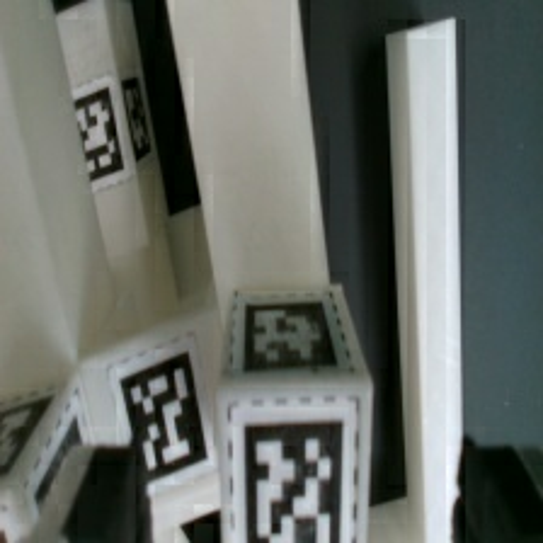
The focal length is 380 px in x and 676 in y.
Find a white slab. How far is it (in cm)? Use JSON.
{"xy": [241, 66], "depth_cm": 9.4}
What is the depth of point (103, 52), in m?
0.156
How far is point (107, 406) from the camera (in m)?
0.108
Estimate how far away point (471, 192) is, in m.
0.202
